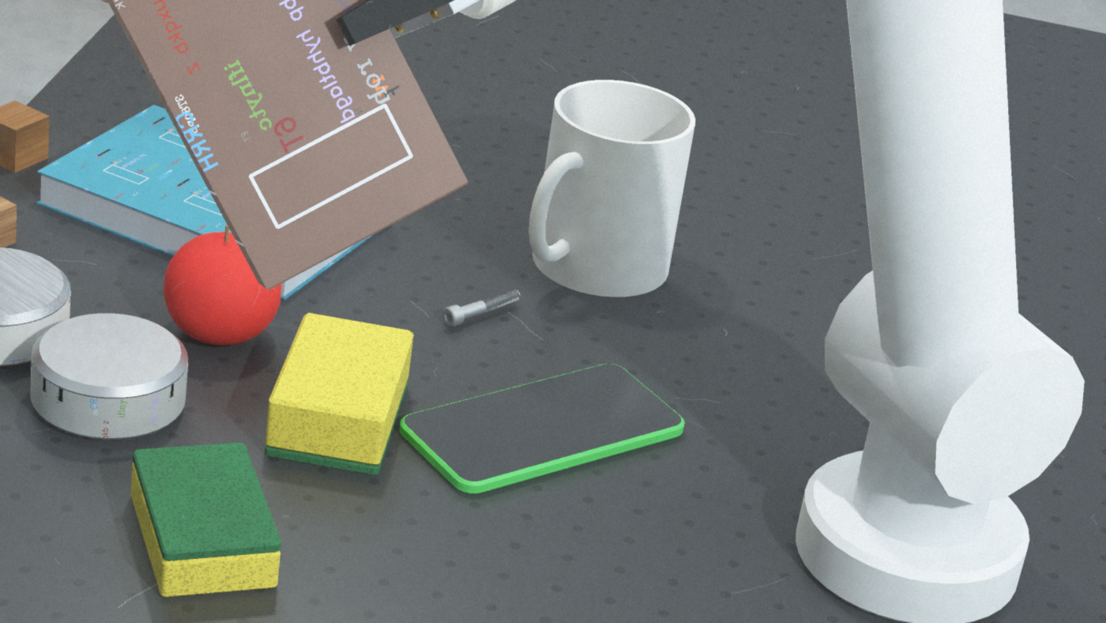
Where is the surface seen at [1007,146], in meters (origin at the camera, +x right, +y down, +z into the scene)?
(0.217, -0.079, 1.171)

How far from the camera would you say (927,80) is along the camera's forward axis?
1.118m

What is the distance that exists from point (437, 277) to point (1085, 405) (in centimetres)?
40.9

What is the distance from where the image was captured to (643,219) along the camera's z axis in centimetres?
152.1

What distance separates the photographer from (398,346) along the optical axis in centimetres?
138.7

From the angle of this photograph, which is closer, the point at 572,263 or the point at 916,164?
the point at 916,164

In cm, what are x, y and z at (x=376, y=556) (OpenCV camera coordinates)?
(-9.2, 12.7, 127.6)

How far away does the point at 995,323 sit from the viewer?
47.96 inches

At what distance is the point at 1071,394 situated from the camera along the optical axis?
4.103 ft

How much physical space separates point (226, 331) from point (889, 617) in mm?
411

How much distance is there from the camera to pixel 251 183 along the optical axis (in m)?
0.961

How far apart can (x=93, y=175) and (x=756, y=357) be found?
43.2 cm

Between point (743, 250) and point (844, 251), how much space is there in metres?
0.071

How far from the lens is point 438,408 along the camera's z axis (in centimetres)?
139.1

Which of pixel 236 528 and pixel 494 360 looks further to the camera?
pixel 494 360

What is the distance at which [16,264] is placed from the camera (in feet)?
4.640

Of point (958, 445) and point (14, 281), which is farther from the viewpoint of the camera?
point (14, 281)

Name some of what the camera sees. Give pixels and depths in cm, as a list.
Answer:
- phone (539, 428): 138.8 cm
- can (108, 377): 132.5 cm
